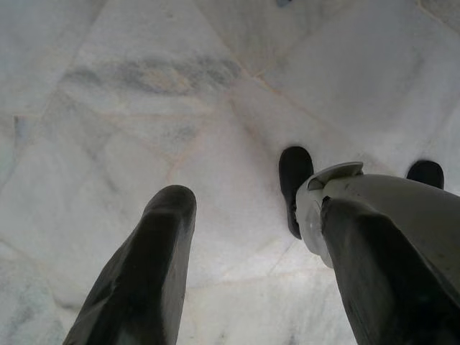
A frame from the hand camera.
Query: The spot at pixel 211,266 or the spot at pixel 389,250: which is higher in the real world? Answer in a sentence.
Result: It's the spot at pixel 389,250.
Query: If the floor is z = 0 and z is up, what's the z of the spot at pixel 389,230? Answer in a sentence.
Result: Its height is 56.1 cm.
